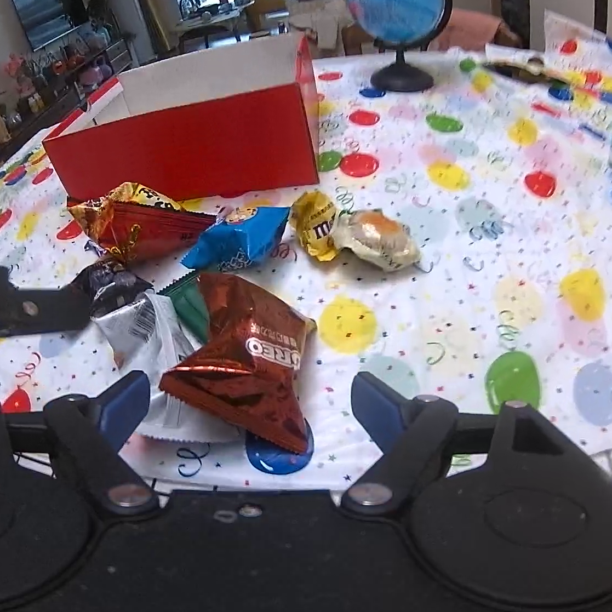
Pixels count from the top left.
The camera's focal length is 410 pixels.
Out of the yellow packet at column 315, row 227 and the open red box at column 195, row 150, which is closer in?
yellow packet
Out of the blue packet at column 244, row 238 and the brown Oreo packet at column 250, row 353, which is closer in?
brown Oreo packet
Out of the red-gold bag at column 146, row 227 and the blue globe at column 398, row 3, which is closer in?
red-gold bag
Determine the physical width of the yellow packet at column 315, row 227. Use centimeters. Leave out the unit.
3.0
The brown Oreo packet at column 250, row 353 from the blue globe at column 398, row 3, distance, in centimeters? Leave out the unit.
46.9
